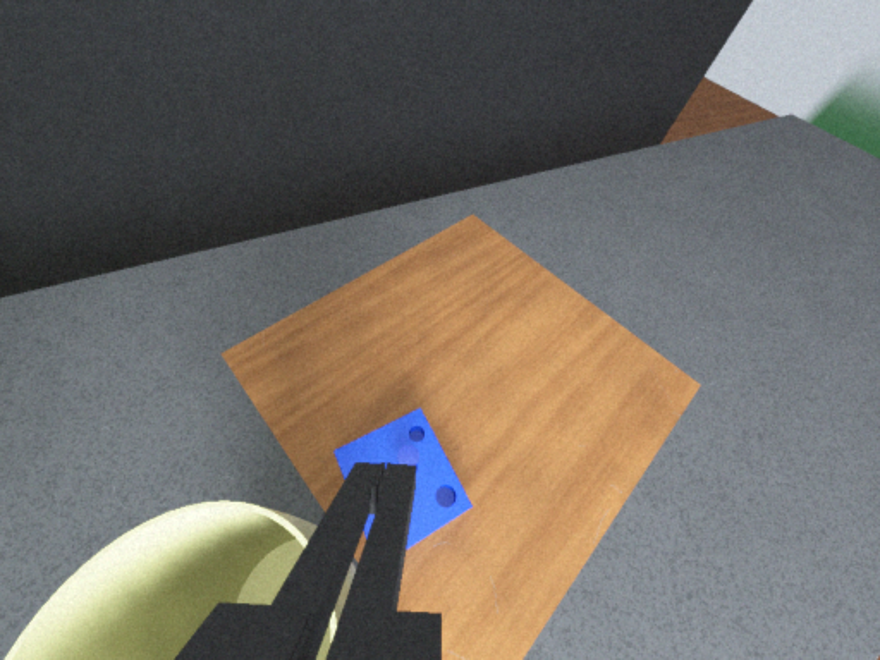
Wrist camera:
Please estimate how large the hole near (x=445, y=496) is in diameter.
1.4 cm.
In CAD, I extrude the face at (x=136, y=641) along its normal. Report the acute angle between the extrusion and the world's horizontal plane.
2°.
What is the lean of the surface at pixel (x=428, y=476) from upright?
90°.
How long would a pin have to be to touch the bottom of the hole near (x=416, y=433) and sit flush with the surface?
1.2 cm.
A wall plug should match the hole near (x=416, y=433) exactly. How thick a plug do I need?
1.2 cm.
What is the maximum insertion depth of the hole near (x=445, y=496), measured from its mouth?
1.0 cm.
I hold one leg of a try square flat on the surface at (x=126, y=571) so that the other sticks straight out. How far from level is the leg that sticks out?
0°.
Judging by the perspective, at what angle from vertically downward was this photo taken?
33°.
